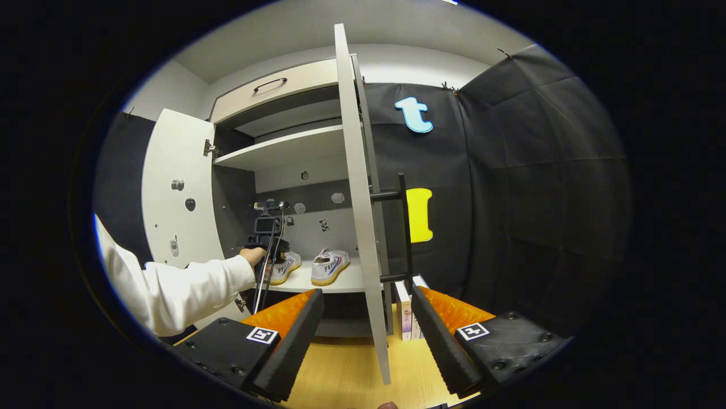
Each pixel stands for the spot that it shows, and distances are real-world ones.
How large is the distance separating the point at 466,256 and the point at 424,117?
101.1cm

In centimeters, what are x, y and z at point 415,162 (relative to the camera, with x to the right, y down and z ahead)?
(28.3, -29.0, 95.1)

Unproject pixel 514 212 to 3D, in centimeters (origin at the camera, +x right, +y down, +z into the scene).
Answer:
(74.1, 1.7, 67.5)

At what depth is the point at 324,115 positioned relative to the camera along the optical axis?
0.60 metres

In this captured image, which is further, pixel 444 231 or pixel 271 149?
pixel 444 231

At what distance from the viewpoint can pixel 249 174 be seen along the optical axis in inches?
25.91

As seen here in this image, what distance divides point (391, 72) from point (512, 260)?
156.5cm

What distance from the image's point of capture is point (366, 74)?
3.149ft

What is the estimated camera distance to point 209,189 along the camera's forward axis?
399mm

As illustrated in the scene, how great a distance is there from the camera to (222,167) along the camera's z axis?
0.47 metres

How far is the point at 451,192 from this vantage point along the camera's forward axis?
965mm

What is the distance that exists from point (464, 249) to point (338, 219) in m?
0.80

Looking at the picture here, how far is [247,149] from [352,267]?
52.9 cm

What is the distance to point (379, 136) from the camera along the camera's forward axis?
0.94 meters

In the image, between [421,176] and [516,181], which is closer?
[516,181]

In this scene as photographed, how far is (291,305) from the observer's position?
10.8 cm

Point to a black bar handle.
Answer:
[407,227]

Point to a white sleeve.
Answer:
(181, 289)

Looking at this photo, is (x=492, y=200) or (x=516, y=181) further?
(x=492, y=200)
